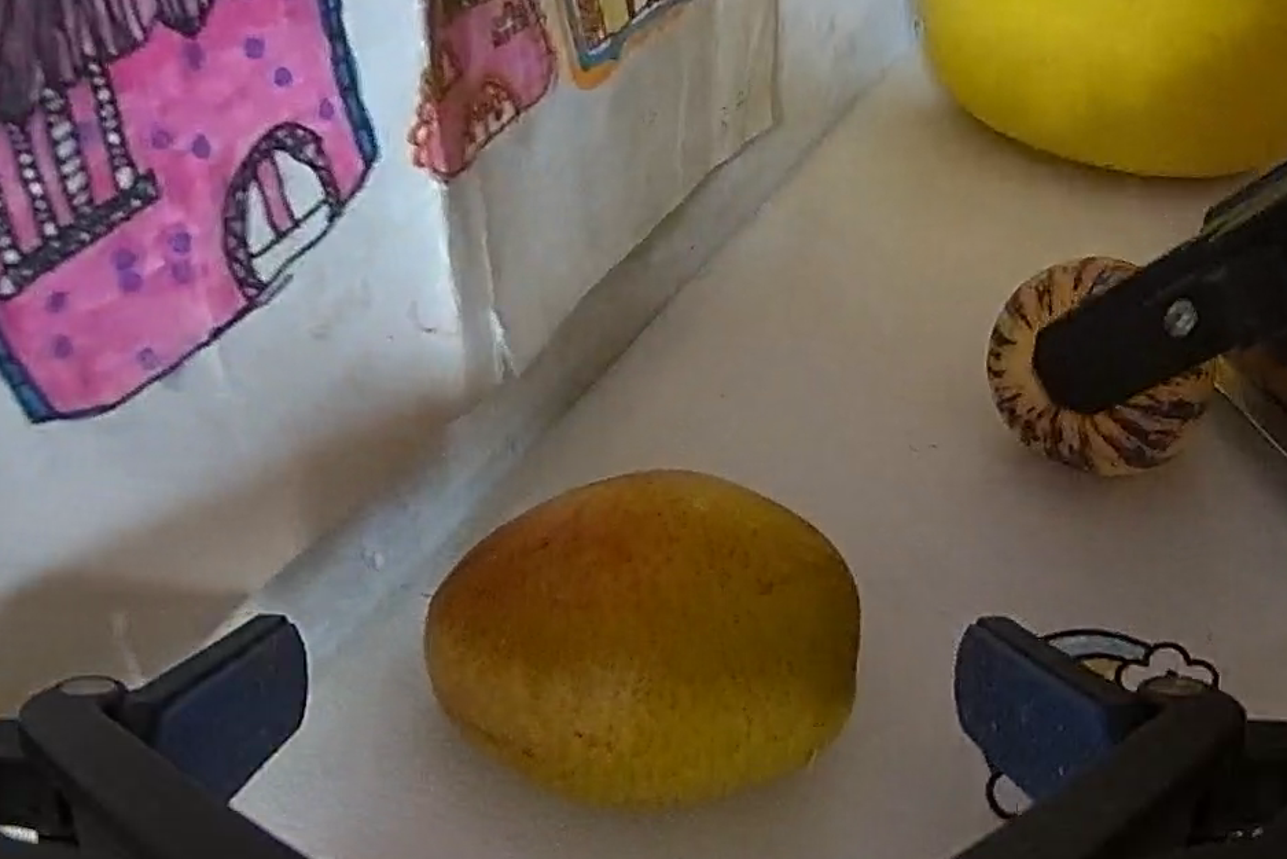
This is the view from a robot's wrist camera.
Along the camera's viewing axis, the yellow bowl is 0.30 m out.
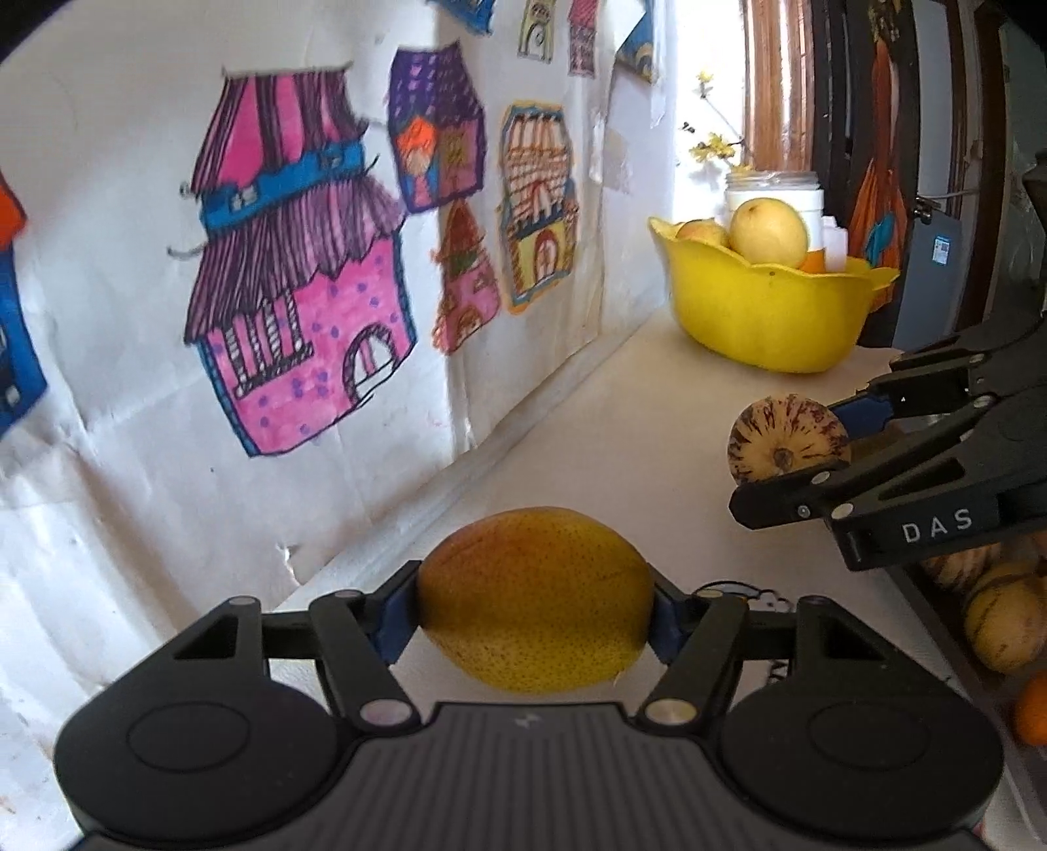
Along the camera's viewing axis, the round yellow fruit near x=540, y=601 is 0.11 m out.
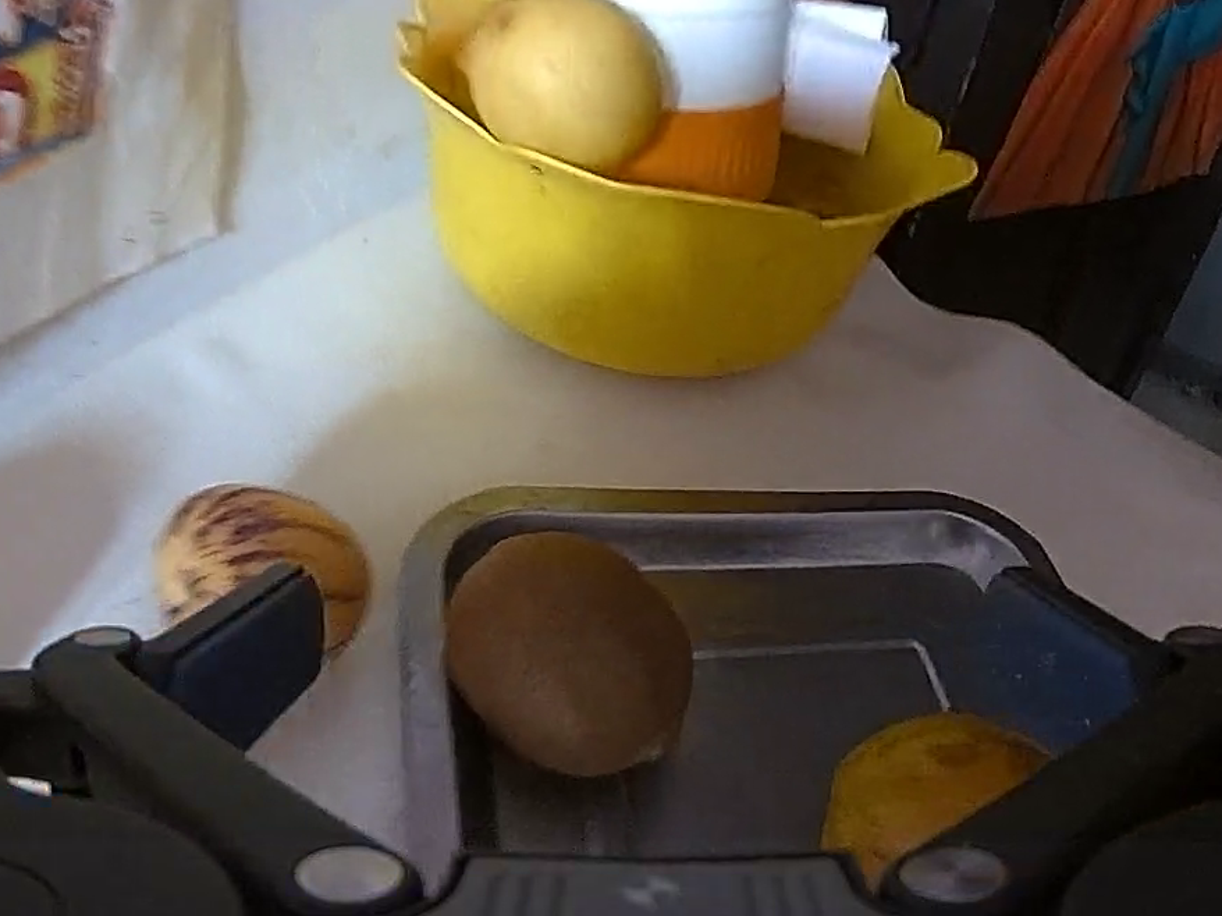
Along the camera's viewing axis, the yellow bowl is 0.33 m out.
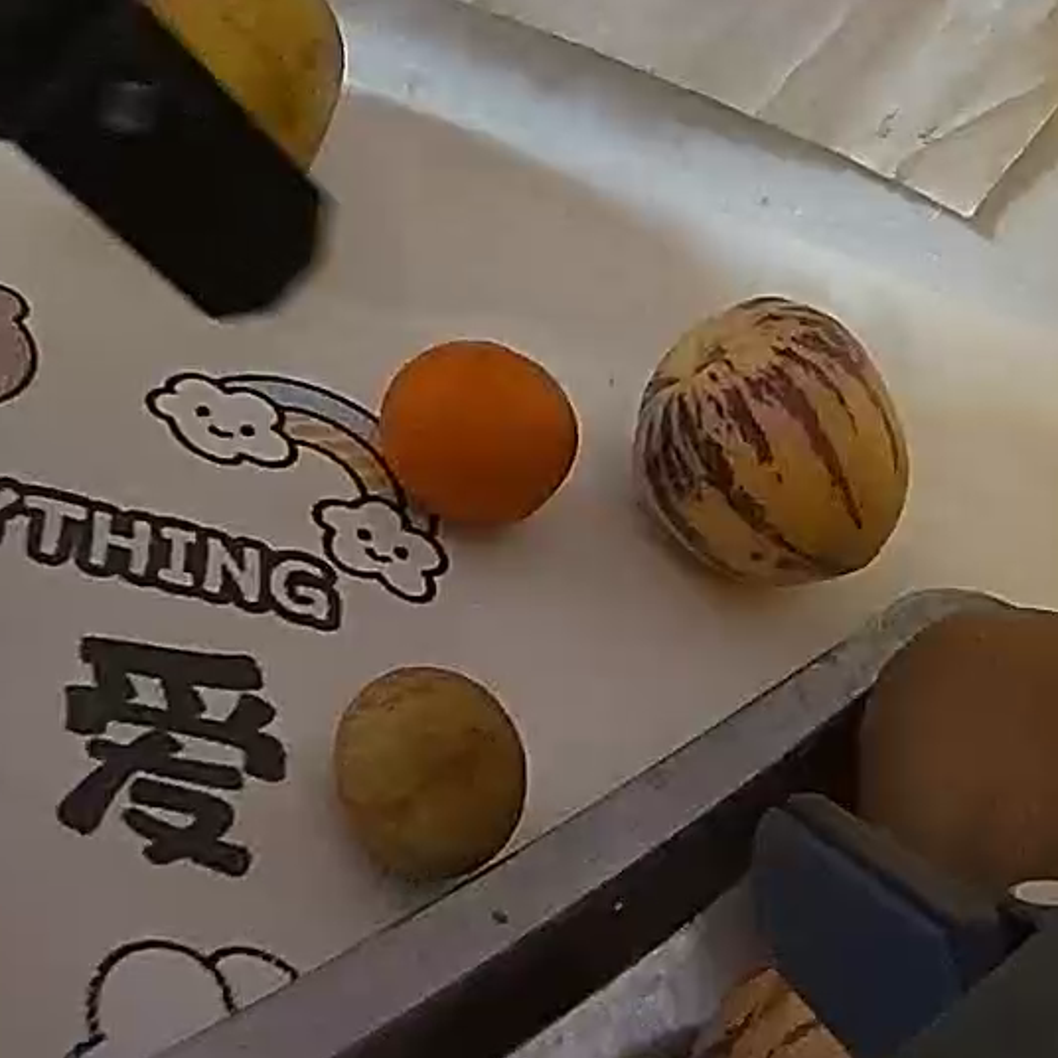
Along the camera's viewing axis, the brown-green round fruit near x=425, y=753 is 0.19 m out.
